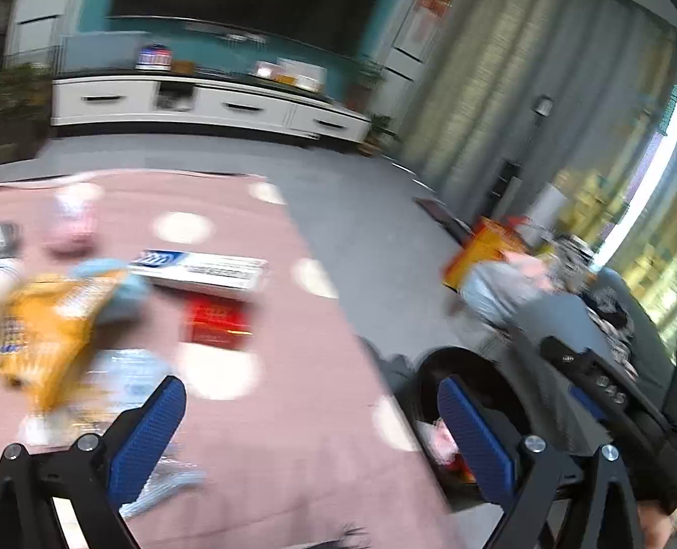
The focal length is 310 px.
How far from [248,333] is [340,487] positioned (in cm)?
16.9

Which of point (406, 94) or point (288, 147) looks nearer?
point (288, 147)

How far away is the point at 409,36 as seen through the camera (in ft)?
6.172

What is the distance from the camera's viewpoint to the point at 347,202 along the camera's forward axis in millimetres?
1601

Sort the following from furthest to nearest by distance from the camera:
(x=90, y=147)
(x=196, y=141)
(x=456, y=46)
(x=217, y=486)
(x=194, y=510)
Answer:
(x=456, y=46) > (x=196, y=141) > (x=90, y=147) > (x=217, y=486) > (x=194, y=510)

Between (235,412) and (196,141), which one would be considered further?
(196,141)

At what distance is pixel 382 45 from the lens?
1.879 metres

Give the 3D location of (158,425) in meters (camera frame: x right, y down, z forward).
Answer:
(-0.056, 0.047, 0.077)

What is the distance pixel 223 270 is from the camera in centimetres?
26.4

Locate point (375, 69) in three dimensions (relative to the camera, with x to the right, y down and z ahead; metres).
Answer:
(0.313, -1.552, 1.969)

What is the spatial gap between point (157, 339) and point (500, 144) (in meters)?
2.311

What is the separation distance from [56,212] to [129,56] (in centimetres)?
161.8

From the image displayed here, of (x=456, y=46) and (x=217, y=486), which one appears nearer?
(x=217, y=486)

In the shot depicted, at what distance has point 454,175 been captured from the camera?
222.8 centimetres

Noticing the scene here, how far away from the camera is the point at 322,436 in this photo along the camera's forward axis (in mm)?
242

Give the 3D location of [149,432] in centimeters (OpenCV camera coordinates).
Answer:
(-5.5, 4.6, 7.0)

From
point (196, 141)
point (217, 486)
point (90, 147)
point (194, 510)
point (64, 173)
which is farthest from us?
point (196, 141)

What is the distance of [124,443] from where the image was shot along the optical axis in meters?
0.058

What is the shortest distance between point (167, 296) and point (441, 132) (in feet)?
8.330

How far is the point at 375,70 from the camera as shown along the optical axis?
197.1cm

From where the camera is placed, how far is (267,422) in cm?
23.3

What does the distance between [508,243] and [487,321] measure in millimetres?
440

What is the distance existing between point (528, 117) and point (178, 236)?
2223 millimetres
